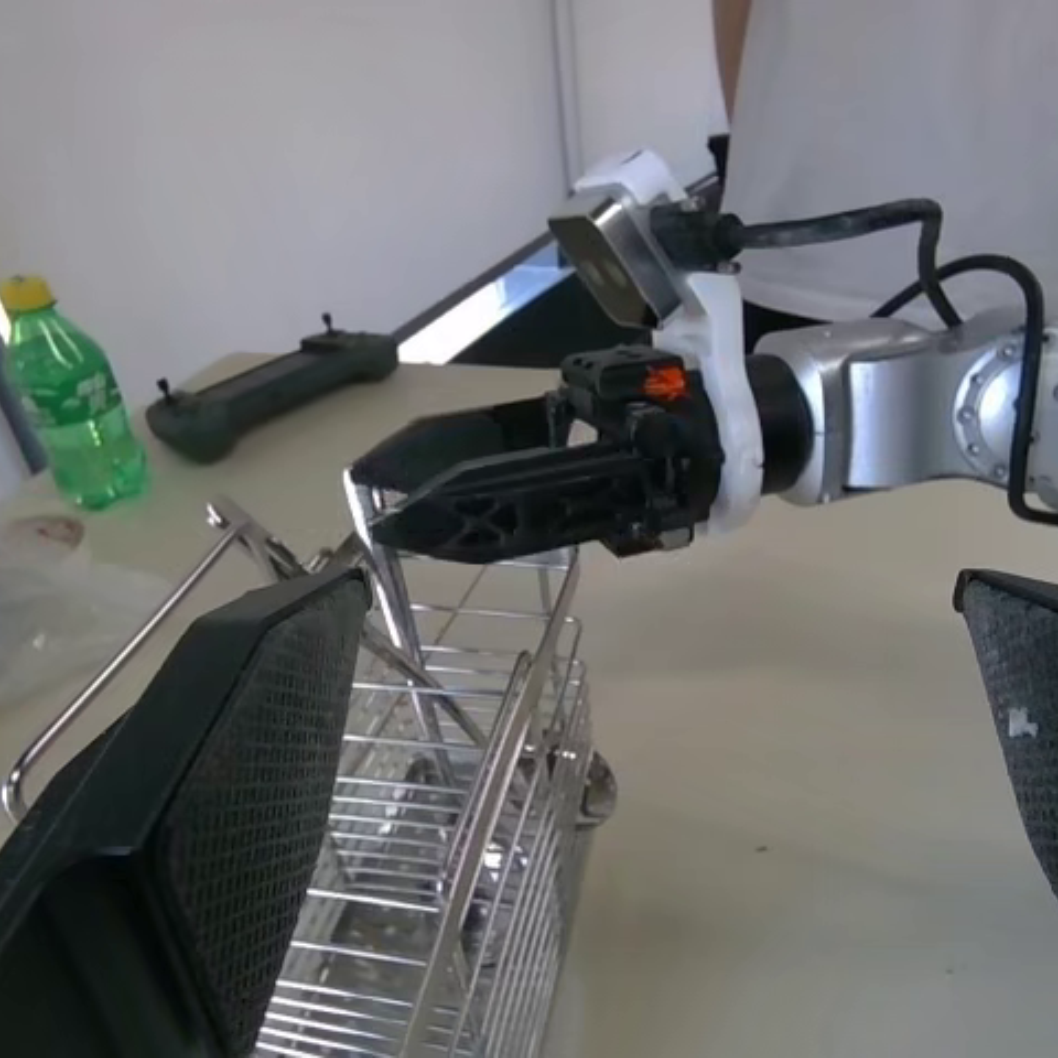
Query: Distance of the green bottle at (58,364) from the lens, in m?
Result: 0.573 m.
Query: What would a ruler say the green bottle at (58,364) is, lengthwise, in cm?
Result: 15.8 cm.
